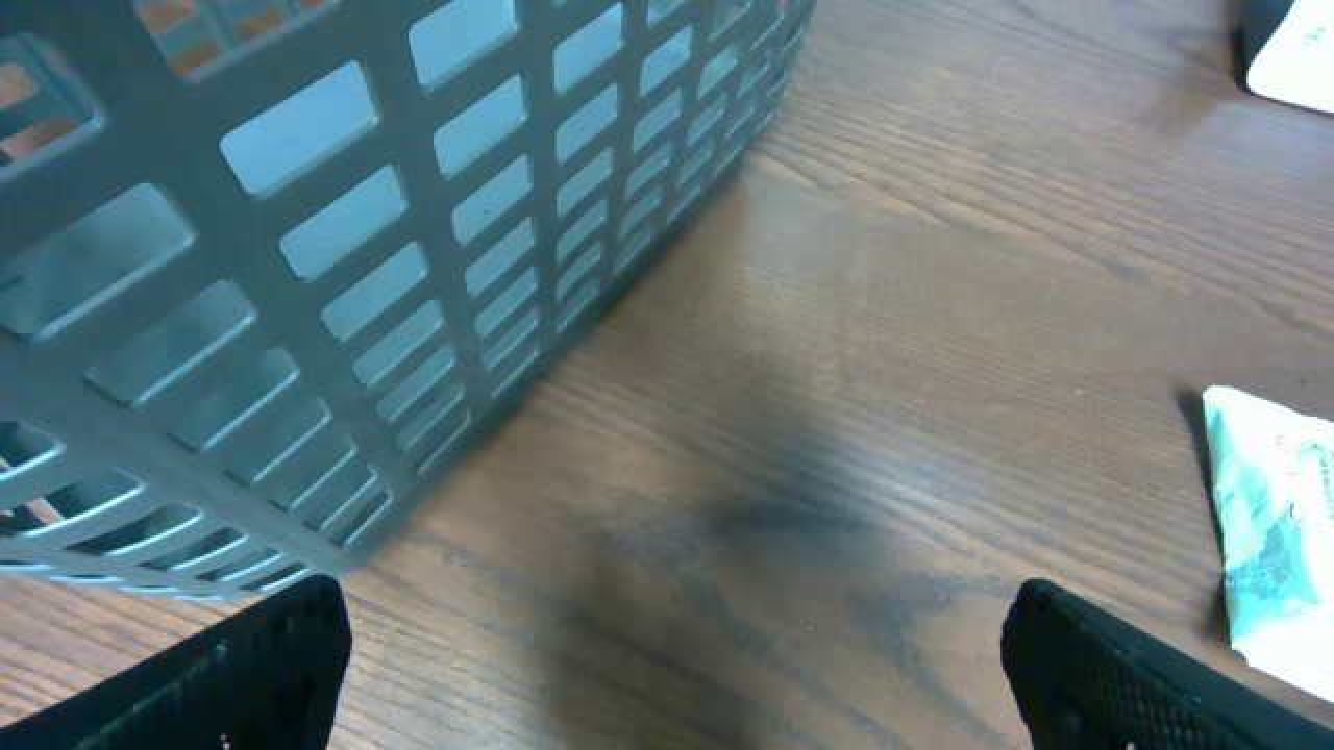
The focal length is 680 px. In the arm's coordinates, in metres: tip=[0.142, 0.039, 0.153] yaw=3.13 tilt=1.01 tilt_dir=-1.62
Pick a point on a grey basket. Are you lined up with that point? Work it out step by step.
Grey basket: at (261, 261)
Where the gripper would land, going straight down: (635, 716)
Gap right in the picture ≈ -0.072 m
Gap up in the picture ≈ 0.056 m
Picture right, in the arm's axes = (cos(yaw), sin(yaw)) = (cos(3.13), sin(3.13)) = (-1.000, 0.012)
Picture up, in the arm's axes = (-sin(yaw), cos(yaw)) = (-0.012, -1.000)
Move = gap right × picture right + gap up × picture up = -0.072 × (-1.000, 0.012) + 0.056 × (-0.012, -1.000) = (0.071, -0.057) m
New position = tip + move = (0.142, 0.039) + (0.071, -0.057) = (0.213, -0.018) m
Distance to move = √(0.071² + (-0.057)²) = 0.091 m
Lined up (within 0.02 m)? 0.091 ≥ 0.02, so no
